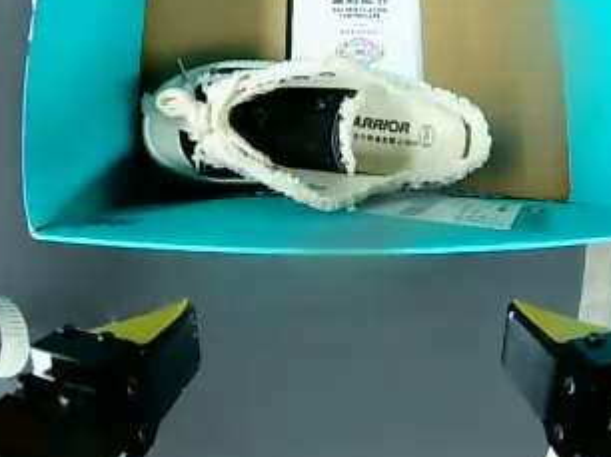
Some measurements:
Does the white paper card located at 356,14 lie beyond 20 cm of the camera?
Yes
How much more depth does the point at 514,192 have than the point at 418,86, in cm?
Along the viewing axis, the point at 514,192 lies beyond the point at 418,86 by 6.1 cm.
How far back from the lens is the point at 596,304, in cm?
In this image, the depth of the point at 596,304 is roughly 113.0 cm.
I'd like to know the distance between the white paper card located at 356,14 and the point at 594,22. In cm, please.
From the white paper card located at 356,14 to the point at 594,22 it is 20.2 cm.
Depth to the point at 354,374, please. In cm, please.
The distance from the camera to the point at 354,374 is 37.5 cm.
